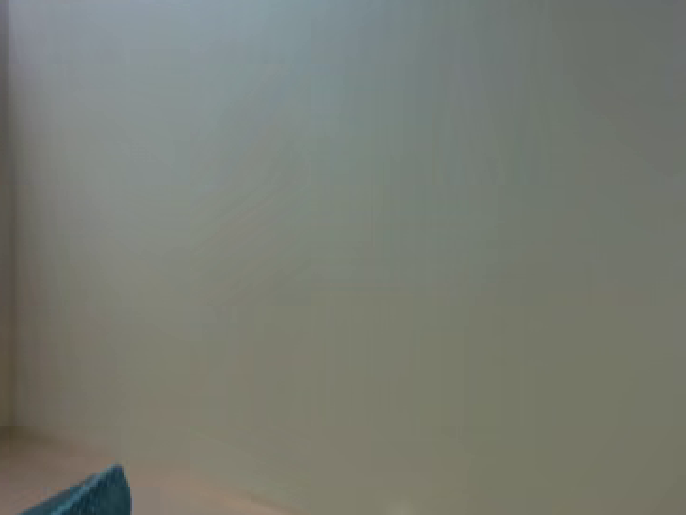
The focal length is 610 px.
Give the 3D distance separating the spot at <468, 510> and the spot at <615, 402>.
22.7 cm.

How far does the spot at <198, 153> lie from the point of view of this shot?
87.6 cm.

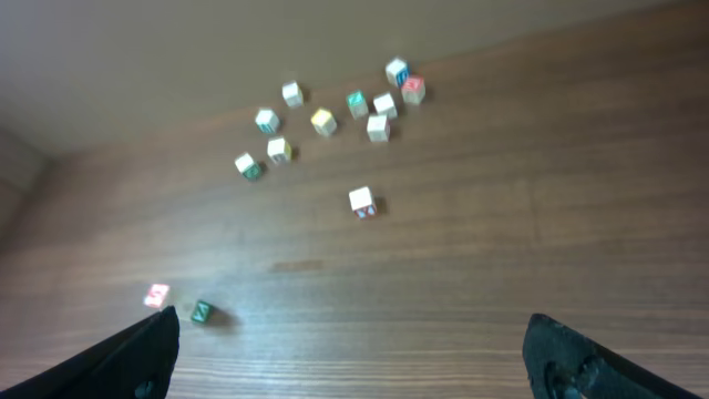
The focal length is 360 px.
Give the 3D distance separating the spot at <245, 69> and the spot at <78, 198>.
49.3 cm.

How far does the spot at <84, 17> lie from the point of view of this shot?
61.1 cm.

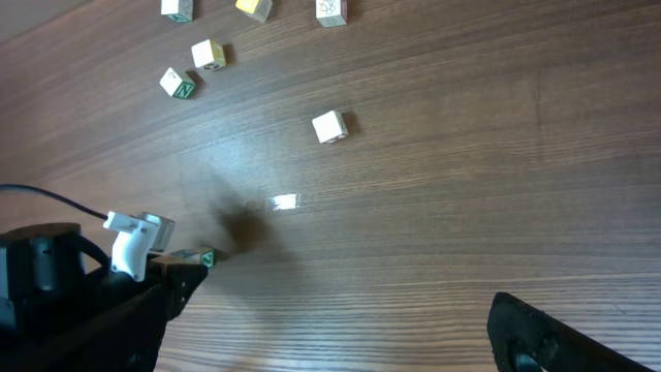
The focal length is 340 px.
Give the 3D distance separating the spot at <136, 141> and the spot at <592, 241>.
63.1 cm.

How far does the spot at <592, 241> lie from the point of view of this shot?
34.9 cm.

